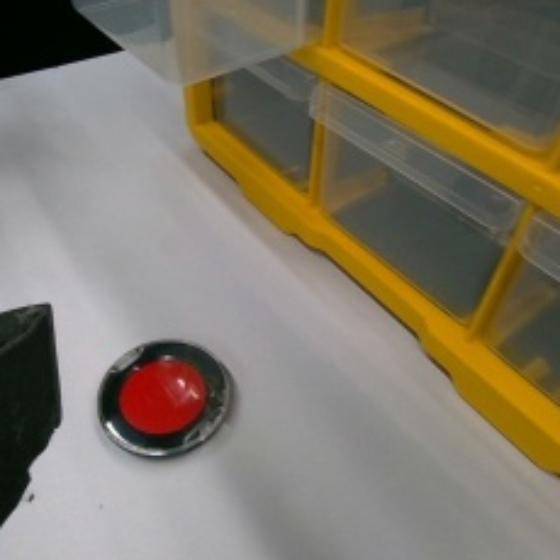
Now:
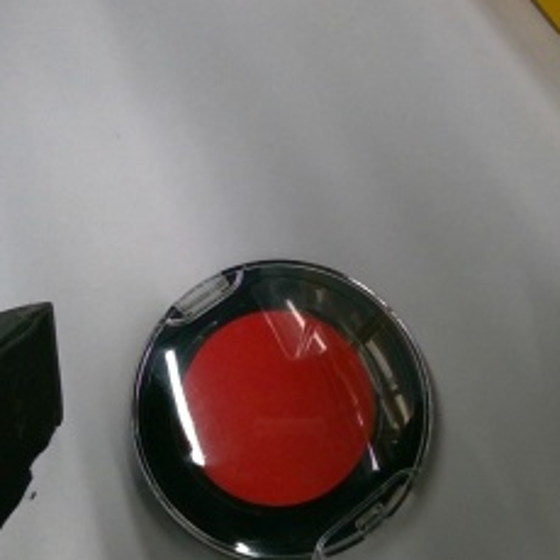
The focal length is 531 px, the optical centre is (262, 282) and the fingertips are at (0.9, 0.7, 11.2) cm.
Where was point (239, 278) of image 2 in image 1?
[141, 350]
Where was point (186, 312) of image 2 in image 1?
[119, 367]
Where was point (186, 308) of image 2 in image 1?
[118, 365]
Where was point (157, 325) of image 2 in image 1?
[106, 373]
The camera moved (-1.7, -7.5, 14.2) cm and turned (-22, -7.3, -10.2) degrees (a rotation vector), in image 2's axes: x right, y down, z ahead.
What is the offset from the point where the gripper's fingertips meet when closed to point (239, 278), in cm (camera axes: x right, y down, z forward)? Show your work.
Same point in image 1: (141, 350)
Lens distortion: small
Without the rotation = (141, 350) rotated by (22, 7.3, 10.2) degrees = (217, 127)
Disparity in y = 127 - 278 = -151 px
Pixels from centre = 127 - 282 = -155 px
Depth = (focal length · move down - pixels from centre · move ahead) / disparity = (531 · (-7.5) - (-155) · 14.2) / (-151) = (-3982.5 - (-2201)) / (-151) = -1781.5 / (-151) = 11.8 cm
Right of the camera = (x - centre x) · depth / focal length = (239 - 262) · 11.8 / 531 = -0.5 cm
Down from the camera = (y - centre y) · depth / focal length = (278 - 282) · 11.8 / 531 = -0.1 cm
From the fingertips = (right, down, depth) - fingertips = (-0.5, -0.1, 11.8) - (0.9, 0.7, 11.2) = (-1.4, -0.8, 0.6) cm
If I closed now, would that point be between the fingertips? maybe
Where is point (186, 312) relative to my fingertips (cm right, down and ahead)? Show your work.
Same point in image 1: (119, 367)
Lens distortion: small
Without the rotation = (119, 367) rotated by (22, 7.3, 10.2) degrees = (193, 141)
Disparity in y = 141 - 312 = -171 px
Pixels from centre = 141 - 282 = -141 px
Depth = (focal length · move down - pixels from centre · move ahead) / disparity = (531 · (-7.5) - (-141) · 14.2) / (-171) = (-3982.5 - (-2002.2)) / (-171) = -1980.3 / (-171) = 11.6 cm
Right of the camera = (x - centre x) · depth / focal length = (186 - 262) · 11.6 / 531 = -1.7 cm
Down from the camera = (y - centre y) · depth / focal length = (312 - 282) · 11.6 / 531 = 0.7 cm
From the fingertips = (right, down, depth) - fingertips = (-1.7, 0.7, 11.6) - (0.9, 0.7, 11.2) = (-2.6, 0.0, 0.4) cm
If I closed now, would that point be between the fingertips? maybe
